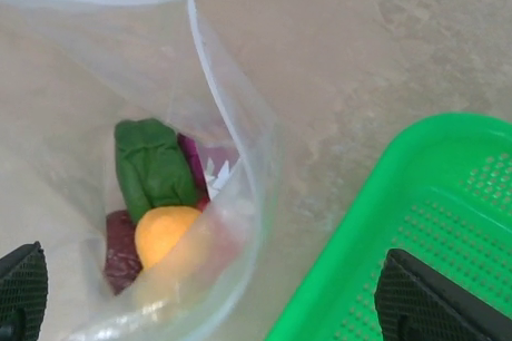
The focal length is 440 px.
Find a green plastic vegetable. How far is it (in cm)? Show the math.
Location: (153, 169)
Opposite edges: (136, 121), (164, 206)
Size in pixels = √((164 - 136)² + (206 - 121)²) = 89 px
Physical size ≈ 8.1 cm
Depth = focal length · physical size / size in pixels = 440 · 8.1 / 89 = 40.0 cm
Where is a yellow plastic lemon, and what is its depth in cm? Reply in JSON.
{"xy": [163, 225], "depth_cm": 35.3}
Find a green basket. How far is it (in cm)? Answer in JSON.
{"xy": [464, 192], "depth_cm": 37.7}
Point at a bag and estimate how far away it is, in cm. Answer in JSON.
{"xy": [29, 75], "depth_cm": 49.5}
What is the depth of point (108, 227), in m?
0.421
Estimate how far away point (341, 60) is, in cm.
44.9
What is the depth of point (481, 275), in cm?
36.2
